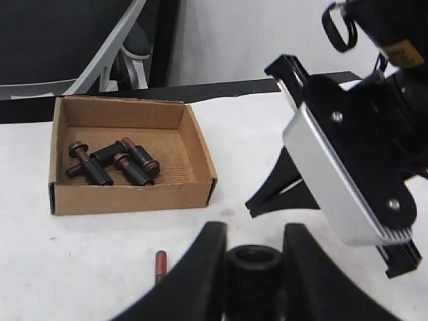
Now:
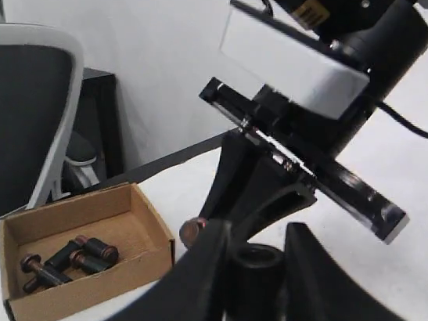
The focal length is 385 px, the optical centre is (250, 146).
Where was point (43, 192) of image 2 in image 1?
[92, 74]
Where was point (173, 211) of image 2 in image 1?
[217, 145]
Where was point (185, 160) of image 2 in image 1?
[238, 94]
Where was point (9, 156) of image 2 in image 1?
[73, 29]
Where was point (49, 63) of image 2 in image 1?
out of view
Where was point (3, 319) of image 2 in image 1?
[41, 195]
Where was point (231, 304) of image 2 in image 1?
on the gripper
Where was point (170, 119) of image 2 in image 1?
[228, 40]
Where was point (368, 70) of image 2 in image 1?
moved
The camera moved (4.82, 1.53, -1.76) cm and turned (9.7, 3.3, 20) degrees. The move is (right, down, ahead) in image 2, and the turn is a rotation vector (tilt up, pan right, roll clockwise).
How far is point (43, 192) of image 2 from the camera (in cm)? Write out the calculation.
In image 1: (92, 74)
Lens distortion: small
With the camera's turn undone = (92, 74) rotated by (-9.7, -3.3, -20) degrees = (62, 201)
Disparity in x = 62 - 43 = 19 px
Pixels from centre = 62 - 250 = -188 px
Depth = (focal length * move right - pixels from centre * move ahead) / disparity = (385 * 4.82 - (-188) * (-1.76)) / 19 = (1855.7 - 330.88) / 19 = 1524.82 / 19 = 80.3 cm
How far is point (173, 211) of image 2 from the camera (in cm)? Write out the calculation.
In image 1: (217, 145)
Lens distortion: small
With the camera's turn undone = (217, 145) rotated by (-9.7, -3.3, -20) degrees = (207, 225)
Disparity in x = 207 - 173 = 34 px
Pixels from centre = 207 - 250 = -43 px
Depth = (focal length * move right - pixels from centre * move ahead) / disparity = (385 * 4.82 - (-43) * (-1.76)) / 34 = (1855.7 - 75.68) / 34 = 1780.02 / 34 = 52.4 cm
